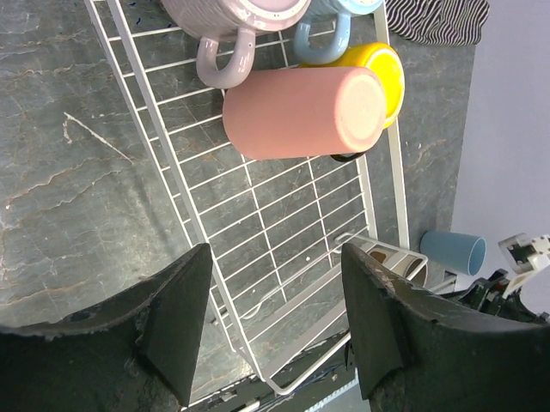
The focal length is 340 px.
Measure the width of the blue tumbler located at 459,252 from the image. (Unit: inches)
2.7 inches
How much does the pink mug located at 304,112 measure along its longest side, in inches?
5.7 inches
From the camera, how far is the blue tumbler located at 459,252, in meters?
0.626 meters
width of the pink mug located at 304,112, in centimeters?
6.9 centimeters
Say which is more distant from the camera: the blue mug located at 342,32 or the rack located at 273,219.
the rack
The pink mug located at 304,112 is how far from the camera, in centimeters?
24.5 centimeters
